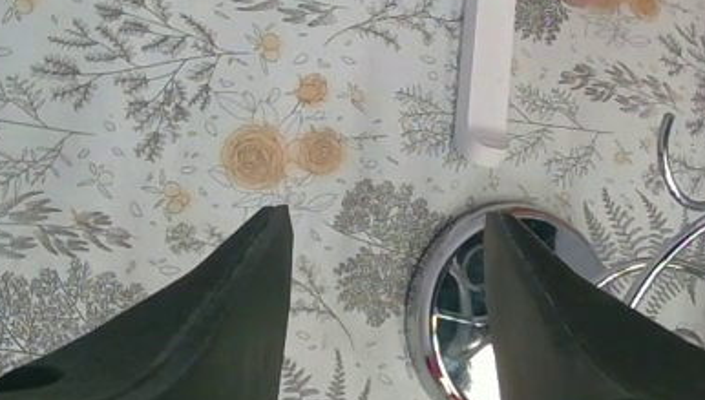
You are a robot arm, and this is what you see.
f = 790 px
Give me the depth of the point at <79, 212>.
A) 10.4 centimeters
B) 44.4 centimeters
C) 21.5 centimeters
B
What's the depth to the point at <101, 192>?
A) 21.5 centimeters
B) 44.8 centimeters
B
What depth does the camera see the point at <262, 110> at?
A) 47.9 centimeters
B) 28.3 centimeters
A
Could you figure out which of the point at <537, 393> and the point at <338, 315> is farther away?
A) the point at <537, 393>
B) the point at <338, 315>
B
